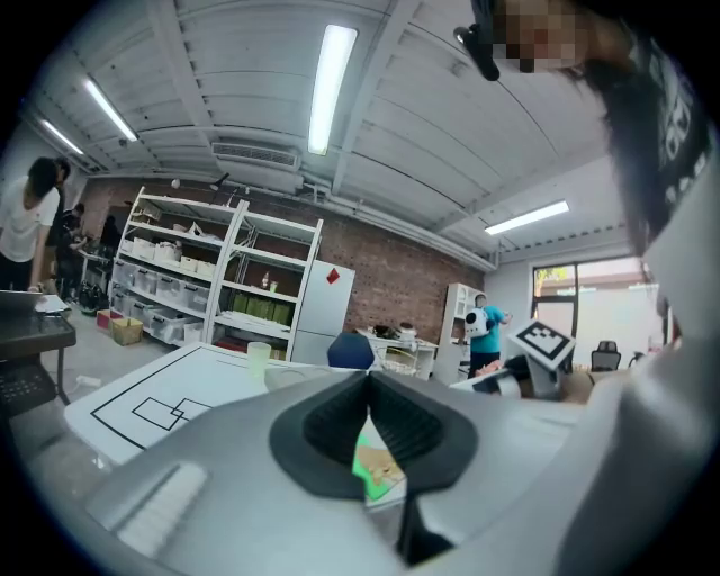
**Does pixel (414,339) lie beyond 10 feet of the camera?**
no

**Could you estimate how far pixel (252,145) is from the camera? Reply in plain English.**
Pixel (252,145) is at a depth of 5.3 feet.

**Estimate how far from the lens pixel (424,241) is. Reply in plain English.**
The image puts pixel (424,241) at a depth of 9.4 feet.

